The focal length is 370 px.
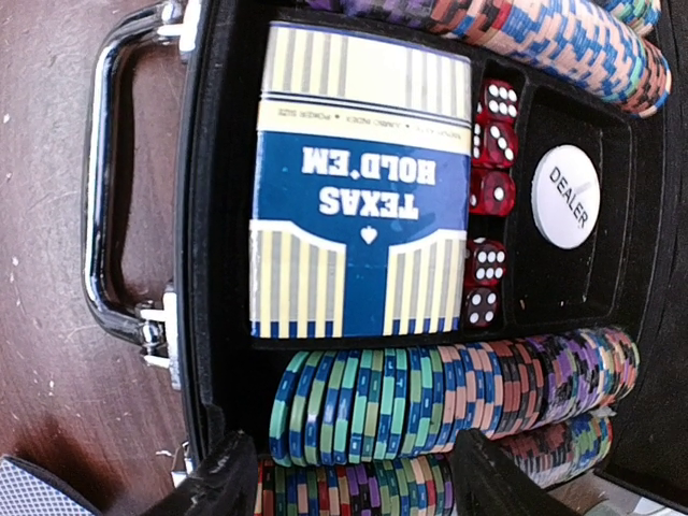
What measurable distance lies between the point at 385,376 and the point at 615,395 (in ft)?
0.389

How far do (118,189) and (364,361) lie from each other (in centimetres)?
10.0

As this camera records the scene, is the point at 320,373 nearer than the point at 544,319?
Yes

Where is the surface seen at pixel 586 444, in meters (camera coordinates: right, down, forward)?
(0.113, 0.091, 0.132)

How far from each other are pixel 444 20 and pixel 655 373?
200 millimetres

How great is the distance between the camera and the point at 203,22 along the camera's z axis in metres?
0.075

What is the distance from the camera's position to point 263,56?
89mm

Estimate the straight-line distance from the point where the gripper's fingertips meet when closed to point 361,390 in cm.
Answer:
1.8

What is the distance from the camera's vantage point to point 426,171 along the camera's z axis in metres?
0.104

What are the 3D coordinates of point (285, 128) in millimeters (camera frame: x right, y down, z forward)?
(-17, -34, 93)

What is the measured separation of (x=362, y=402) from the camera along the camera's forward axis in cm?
9.8

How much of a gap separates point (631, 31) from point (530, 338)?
13.9 cm

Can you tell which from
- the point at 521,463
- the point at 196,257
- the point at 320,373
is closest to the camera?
the point at 196,257

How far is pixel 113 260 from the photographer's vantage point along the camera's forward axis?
10.9 centimetres

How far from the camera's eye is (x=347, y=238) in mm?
100

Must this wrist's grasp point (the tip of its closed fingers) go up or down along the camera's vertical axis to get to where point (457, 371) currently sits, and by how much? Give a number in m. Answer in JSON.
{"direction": "up", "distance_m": 0.017}

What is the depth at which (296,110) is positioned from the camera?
0.093 metres

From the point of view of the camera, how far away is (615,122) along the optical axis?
0.133 meters

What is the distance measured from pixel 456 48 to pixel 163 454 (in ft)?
0.626

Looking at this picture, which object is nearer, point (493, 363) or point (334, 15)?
point (334, 15)

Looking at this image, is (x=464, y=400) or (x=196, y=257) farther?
(x=464, y=400)

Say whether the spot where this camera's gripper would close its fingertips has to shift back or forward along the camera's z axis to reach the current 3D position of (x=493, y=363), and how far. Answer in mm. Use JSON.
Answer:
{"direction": "forward", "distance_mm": 22}

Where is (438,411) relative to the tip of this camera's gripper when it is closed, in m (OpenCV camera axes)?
(0.025, -0.007, 0.010)

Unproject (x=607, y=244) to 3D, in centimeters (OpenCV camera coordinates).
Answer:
(12.9, -0.5, 15.1)

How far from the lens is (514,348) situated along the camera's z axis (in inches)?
4.81

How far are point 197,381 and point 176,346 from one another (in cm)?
1.1

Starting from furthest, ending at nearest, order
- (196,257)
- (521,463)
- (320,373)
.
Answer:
(521,463) → (320,373) → (196,257)
